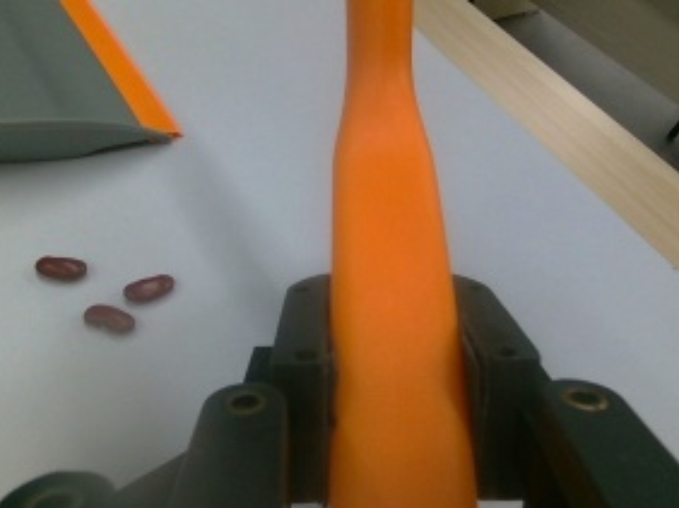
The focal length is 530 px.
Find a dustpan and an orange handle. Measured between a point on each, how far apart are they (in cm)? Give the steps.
Dustpan: pixel (1, 80), depth ≈ 22.4 cm
Orange handle: pixel (400, 477), depth ≈ 7.3 cm
Difference in the image plane ≈ 19.3 cm
Depth difference = 22.4 - 7.3 = 15.1 cm
Total distance = √(difference in the image plane² + depth difference²) = √(19.3² + 15.1²) = 24.5 cm
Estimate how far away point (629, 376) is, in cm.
19.4
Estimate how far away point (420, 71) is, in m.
0.288
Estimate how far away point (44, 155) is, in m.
0.201
